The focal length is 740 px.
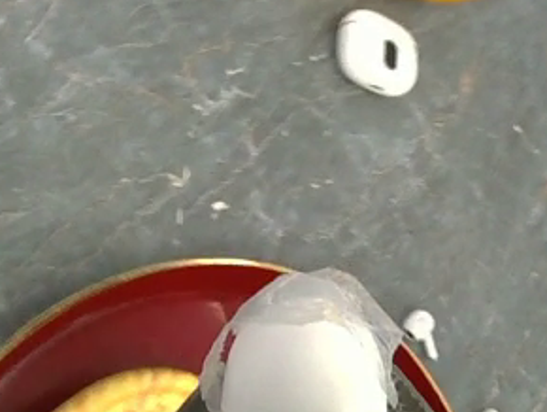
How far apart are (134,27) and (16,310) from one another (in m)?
0.151

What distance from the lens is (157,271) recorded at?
12.33 inches

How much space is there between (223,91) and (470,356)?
0.218 m

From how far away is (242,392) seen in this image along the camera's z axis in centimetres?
9.6

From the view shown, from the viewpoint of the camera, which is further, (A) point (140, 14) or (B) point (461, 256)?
(B) point (461, 256)

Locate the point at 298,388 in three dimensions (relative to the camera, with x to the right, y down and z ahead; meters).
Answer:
(0.003, 0.023, 0.093)

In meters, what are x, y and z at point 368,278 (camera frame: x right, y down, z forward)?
(0.054, 0.041, 0.415)

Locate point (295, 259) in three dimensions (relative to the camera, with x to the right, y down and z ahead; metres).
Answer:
(0.012, 0.029, 0.389)

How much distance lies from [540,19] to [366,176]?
0.256 m

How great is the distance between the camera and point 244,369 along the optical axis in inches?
3.86

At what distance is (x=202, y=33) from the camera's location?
0.395 meters

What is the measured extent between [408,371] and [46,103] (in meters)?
0.220

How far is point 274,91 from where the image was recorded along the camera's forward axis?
412 millimetres

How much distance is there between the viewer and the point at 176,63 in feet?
1.248

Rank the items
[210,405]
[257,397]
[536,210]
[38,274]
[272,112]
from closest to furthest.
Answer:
[257,397]
[210,405]
[38,274]
[272,112]
[536,210]

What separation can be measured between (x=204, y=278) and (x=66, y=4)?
0.462 feet

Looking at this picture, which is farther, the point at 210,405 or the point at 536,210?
the point at 536,210

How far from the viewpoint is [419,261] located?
1.452 feet

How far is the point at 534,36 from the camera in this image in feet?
1.900

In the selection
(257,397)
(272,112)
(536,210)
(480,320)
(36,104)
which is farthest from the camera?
(536,210)

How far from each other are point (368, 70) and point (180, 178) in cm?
13.8

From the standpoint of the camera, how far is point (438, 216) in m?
0.462

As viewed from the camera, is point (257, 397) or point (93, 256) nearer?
point (257, 397)
